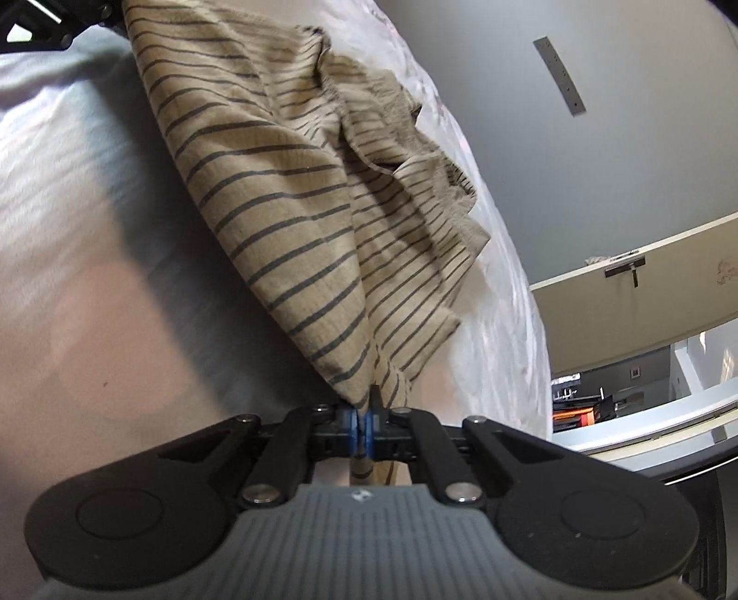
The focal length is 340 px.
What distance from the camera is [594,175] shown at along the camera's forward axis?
4.576ft

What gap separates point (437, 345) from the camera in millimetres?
288

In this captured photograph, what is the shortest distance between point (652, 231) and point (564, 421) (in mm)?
2292

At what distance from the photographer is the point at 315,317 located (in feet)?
0.394

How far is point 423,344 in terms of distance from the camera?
10.86 inches

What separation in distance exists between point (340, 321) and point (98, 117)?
17.3cm

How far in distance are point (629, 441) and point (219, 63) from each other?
3.366 metres

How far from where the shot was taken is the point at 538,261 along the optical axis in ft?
5.706

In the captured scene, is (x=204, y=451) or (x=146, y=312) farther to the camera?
(x=146, y=312)

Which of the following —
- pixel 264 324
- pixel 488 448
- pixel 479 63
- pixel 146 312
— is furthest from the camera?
pixel 479 63

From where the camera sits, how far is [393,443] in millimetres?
89

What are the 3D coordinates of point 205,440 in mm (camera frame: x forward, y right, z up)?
(75, -39, -33)

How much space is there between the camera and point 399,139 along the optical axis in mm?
398

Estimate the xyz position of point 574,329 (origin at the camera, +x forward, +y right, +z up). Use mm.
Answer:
(1774, 1263, -118)

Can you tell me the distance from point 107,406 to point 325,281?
0.104m

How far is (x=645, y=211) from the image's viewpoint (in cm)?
134.4

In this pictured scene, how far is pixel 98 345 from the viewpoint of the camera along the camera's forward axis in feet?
0.367

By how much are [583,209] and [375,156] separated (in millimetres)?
1695

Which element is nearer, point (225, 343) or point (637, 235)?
point (225, 343)

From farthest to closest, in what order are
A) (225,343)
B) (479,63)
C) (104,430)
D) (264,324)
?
1. (479,63)
2. (264,324)
3. (225,343)
4. (104,430)

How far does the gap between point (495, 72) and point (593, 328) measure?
5.035ft

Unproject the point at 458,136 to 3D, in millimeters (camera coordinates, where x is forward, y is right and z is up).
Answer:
(873, 274, 495)

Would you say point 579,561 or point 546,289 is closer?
point 579,561
